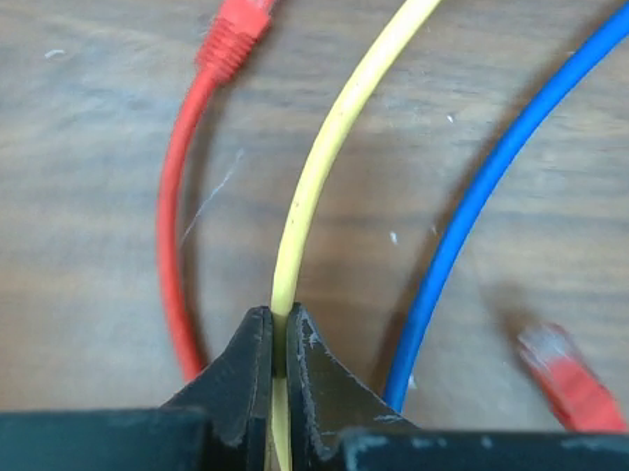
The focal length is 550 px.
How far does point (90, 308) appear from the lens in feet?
0.57

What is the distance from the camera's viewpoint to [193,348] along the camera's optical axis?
0.17 m

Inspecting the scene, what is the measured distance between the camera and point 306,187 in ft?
0.44

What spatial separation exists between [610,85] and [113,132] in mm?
145

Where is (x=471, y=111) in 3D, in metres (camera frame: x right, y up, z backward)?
(0.045, 0.035, -0.160)

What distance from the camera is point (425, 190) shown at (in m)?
0.16

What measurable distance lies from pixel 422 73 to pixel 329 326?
0.08 m

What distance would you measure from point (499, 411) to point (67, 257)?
5.68 inches

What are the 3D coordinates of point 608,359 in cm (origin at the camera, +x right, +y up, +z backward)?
(8.7, -3.7, -16.5)

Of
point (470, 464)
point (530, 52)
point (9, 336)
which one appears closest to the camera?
point (470, 464)

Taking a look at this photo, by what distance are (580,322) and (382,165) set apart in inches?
2.94

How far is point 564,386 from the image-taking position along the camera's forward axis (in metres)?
0.16

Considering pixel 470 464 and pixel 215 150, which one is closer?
pixel 470 464

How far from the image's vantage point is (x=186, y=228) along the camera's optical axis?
17.0cm

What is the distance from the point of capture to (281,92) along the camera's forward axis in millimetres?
163

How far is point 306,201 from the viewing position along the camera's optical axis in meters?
0.13

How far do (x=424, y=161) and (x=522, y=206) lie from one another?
0.03 m

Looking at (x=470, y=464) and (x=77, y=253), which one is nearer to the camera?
(x=470, y=464)

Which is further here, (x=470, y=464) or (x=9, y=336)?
(x=9, y=336)

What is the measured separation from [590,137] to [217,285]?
0.12m

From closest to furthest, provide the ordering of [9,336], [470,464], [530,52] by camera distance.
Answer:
1. [470,464]
2. [530,52]
3. [9,336]

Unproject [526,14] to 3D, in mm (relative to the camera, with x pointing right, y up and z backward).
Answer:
(59, 61, -157)

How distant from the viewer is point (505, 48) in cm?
15.8
